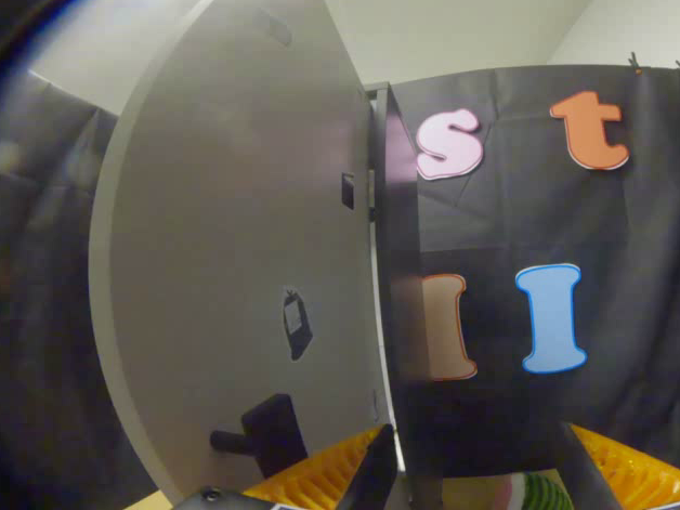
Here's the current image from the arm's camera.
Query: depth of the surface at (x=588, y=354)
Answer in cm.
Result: 64.8 centimetres.
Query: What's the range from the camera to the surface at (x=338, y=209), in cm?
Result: 35.6 centimetres.
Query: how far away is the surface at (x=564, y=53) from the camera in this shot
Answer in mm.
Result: 1481 millimetres.
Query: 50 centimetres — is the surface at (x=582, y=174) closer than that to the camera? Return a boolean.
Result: False
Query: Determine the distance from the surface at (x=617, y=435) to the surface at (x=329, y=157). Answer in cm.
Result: 95.8 centimetres.
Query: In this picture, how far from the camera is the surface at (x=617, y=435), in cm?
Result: 57.6 centimetres.
